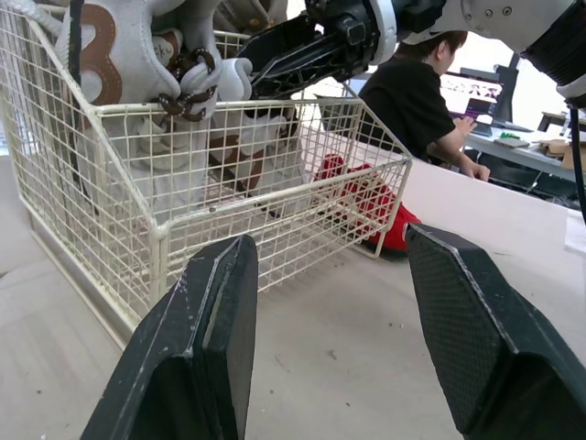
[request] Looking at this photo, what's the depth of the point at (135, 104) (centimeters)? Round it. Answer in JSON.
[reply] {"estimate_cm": 19}
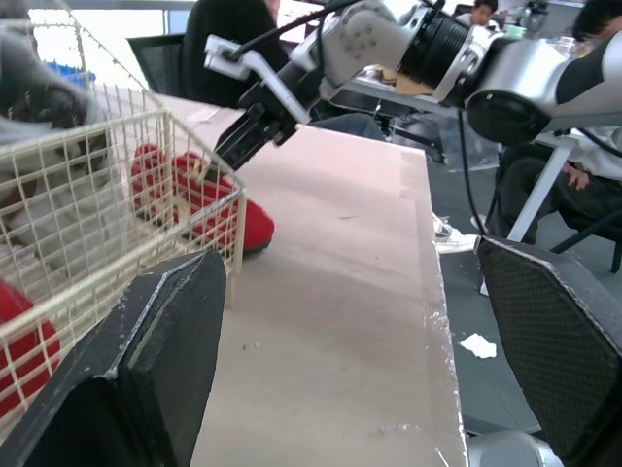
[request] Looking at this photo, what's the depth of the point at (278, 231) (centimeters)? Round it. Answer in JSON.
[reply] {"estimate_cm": 42}
